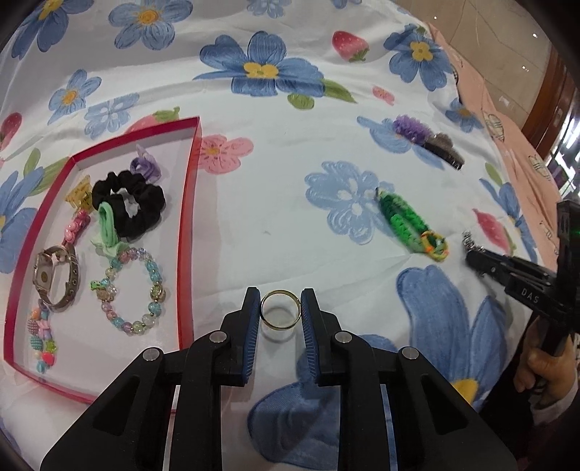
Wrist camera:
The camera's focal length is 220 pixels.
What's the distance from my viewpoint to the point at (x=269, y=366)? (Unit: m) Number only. 0.116
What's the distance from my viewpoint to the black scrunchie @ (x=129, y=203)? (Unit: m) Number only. 0.176
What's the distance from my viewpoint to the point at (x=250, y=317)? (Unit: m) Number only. 0.094
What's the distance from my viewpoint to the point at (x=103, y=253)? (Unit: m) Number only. 0.149
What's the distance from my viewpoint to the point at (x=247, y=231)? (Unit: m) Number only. 0.174
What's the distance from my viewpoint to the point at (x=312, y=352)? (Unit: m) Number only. 0.077
